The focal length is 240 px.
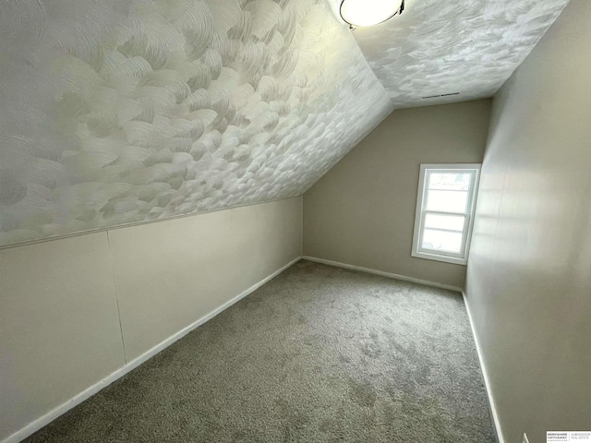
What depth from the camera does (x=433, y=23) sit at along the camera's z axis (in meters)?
1.30

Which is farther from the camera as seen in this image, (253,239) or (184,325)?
(253,239)

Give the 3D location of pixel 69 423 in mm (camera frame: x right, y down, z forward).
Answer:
(-1295, 1158, 1367)

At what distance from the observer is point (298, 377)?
67.0 inches

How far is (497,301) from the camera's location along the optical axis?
5.17ft

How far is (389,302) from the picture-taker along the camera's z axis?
2.73 m

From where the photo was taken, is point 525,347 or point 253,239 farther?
point 253,239

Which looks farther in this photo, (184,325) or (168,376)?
(184,325)

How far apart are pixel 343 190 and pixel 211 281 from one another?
222 centimetres

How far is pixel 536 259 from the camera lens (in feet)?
3.61

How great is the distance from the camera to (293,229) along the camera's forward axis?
3.75 m

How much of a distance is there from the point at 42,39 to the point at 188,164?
0.85 meters

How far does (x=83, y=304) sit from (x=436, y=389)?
2353 millimetres

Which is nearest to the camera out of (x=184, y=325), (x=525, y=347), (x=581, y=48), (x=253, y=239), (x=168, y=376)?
(x=581, y=48)

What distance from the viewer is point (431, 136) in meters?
2.87

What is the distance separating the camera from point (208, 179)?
5.67ft

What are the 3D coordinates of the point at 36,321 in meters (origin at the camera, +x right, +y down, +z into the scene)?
(-1.41, 0.54, 1.30)

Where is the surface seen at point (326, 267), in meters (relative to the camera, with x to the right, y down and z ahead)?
(0.49, 0.72, 3.75)

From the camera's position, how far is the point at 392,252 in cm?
332

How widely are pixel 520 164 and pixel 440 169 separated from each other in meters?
1.55

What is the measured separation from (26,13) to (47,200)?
816 mm

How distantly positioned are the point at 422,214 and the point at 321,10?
2663mm

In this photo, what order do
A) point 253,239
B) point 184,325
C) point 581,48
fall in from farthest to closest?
point 253,239 > point 184,325 > point 581,48
